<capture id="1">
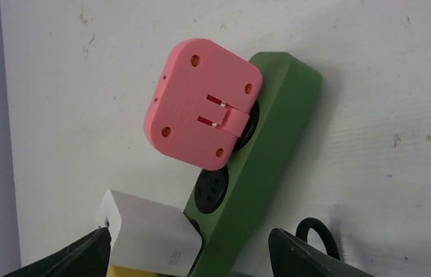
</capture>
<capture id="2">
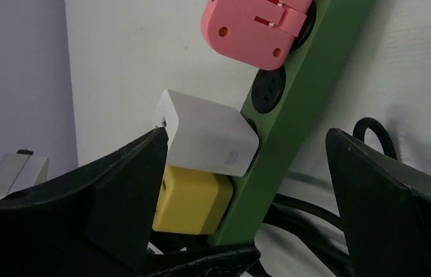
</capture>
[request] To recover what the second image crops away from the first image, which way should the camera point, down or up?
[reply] up
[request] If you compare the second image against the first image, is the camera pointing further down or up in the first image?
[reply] up
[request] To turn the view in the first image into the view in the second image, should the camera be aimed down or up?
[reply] down
